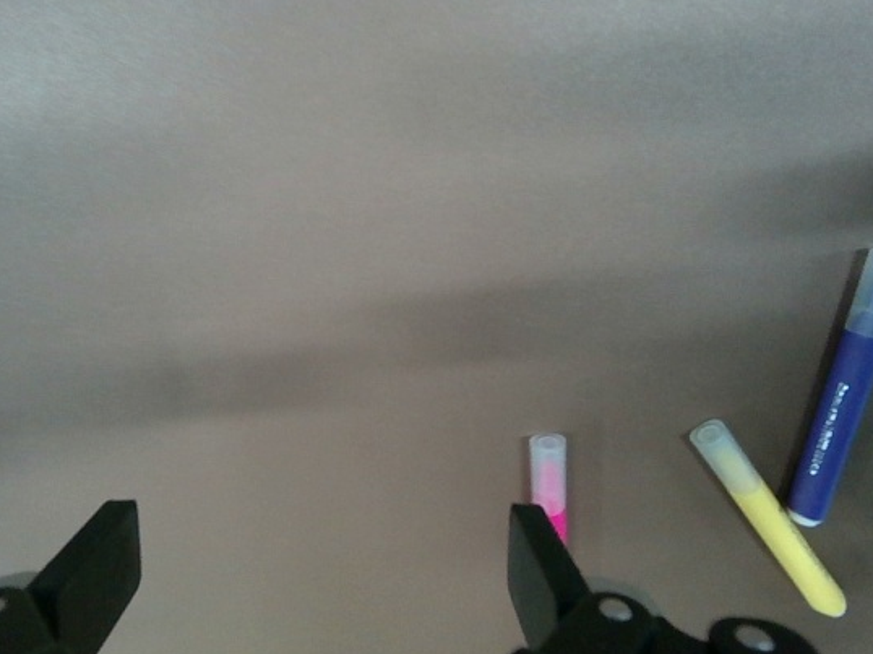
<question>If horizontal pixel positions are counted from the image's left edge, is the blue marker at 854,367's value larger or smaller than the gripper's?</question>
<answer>larger</answer>
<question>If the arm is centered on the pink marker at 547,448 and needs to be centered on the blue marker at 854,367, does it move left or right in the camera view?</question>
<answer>right</answer>
